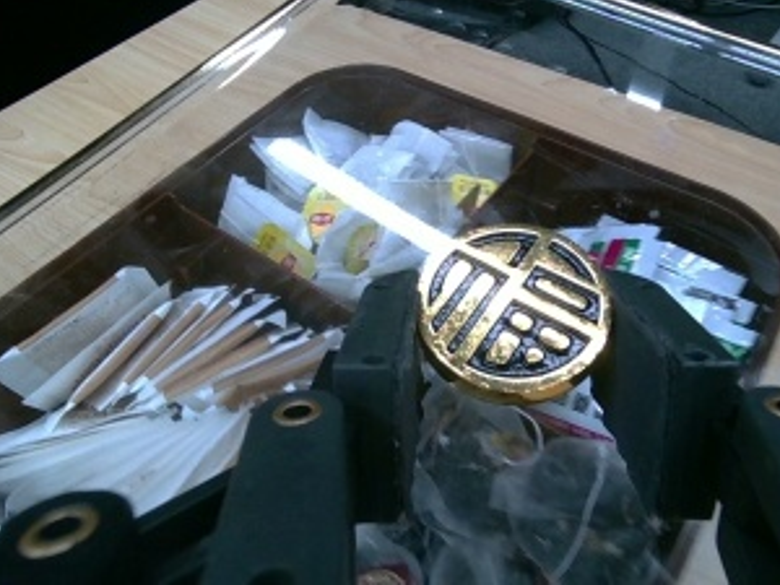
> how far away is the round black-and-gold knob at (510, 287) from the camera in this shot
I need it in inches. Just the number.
3.6
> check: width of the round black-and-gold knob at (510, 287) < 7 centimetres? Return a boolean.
True
